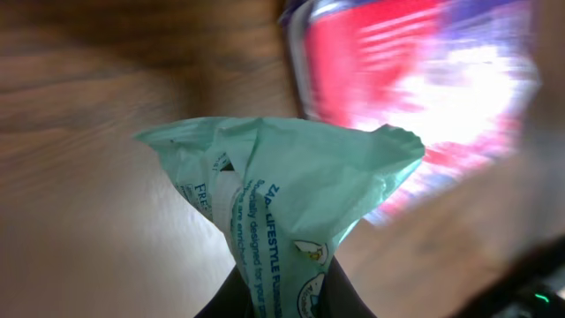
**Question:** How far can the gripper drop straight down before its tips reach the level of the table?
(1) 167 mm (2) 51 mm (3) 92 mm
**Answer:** 3

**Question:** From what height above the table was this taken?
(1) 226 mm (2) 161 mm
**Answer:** 2

